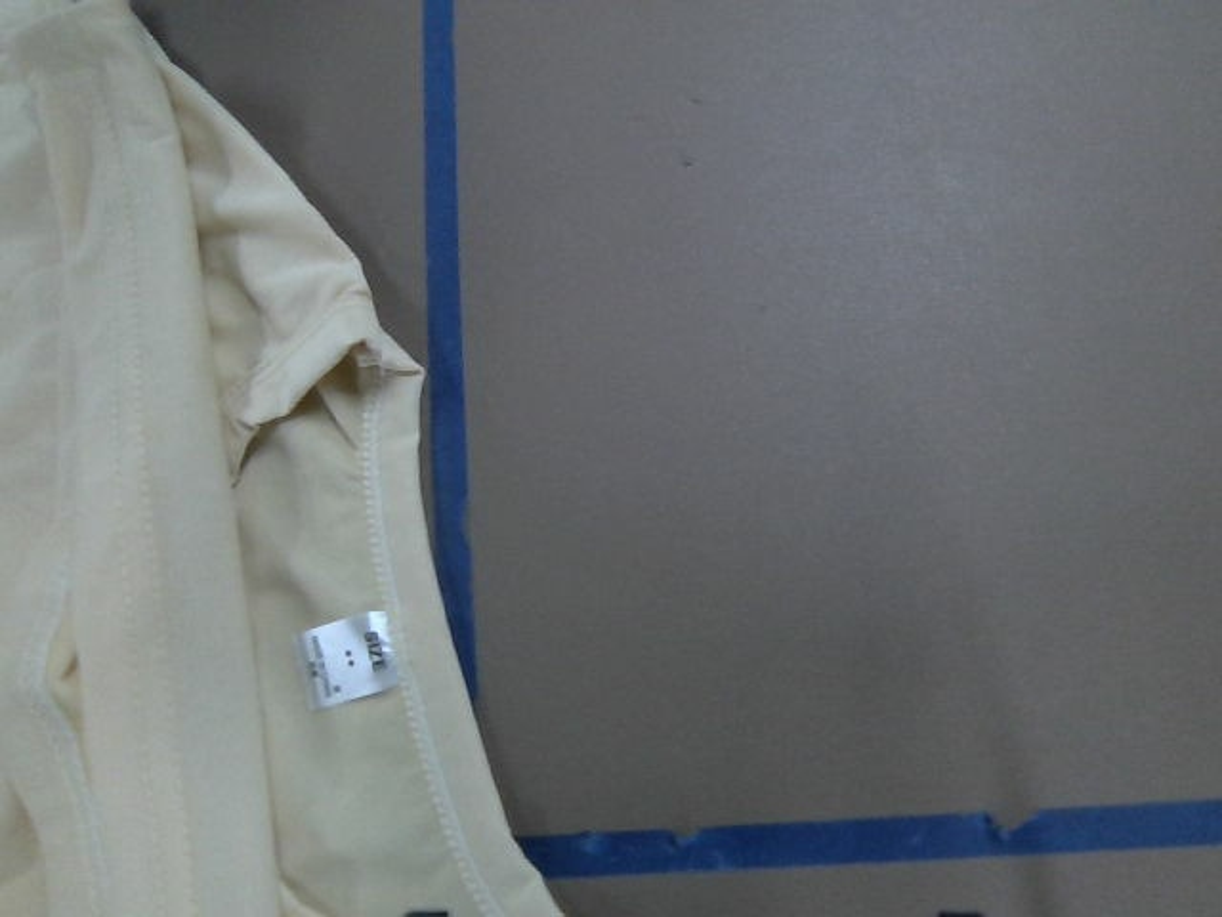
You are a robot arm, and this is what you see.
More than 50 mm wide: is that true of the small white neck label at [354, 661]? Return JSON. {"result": false}
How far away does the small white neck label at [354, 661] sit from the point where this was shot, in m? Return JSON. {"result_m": 0.230}
